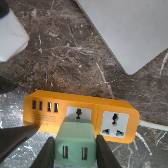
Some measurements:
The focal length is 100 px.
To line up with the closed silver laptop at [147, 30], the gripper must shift right.
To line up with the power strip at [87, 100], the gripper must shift right.
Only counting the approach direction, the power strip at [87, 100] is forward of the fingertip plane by 5.1 centimetres.
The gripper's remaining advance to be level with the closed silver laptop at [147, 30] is 10.5 centimetres.
